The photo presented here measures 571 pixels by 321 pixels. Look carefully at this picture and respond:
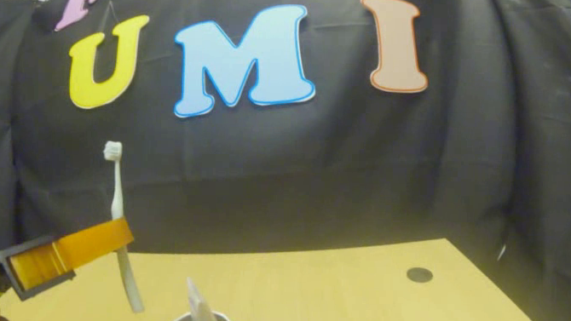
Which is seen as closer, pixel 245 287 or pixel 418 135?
pixel 245 287

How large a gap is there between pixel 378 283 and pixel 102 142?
2.656ft

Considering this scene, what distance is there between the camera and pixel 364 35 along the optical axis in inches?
23.49

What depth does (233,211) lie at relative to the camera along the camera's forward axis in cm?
65.8

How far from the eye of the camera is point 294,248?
652 mm

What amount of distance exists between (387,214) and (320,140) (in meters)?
0.26

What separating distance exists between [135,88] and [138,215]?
406mm

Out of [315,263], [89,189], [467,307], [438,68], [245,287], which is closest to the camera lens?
[467,307]

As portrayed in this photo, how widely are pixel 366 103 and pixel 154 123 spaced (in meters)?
0.53

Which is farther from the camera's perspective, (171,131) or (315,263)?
(171,131)

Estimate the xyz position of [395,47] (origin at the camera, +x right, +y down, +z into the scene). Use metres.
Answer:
(0.257, -0.329, 0.587)

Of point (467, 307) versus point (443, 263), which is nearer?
point (467, 307)

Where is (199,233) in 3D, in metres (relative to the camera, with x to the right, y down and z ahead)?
(-0.227, 0.210, 0.671)

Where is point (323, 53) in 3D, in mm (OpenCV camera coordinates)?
(85, -297, 612)

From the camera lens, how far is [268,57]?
0.63 metres

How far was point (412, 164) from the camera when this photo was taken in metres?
0.61

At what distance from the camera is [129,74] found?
66.5cm

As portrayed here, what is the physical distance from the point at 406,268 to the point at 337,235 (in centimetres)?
21.7

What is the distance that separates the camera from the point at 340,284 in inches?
16.93

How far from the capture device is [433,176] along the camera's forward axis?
612 mm

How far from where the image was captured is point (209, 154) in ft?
2.15

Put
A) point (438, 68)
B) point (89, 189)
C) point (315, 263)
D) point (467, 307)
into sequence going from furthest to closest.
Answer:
1. point (89, 189)
2. point (438, 68)
3. point (315, 263)
4. point (467, 307)

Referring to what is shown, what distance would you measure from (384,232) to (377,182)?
5.83 inches
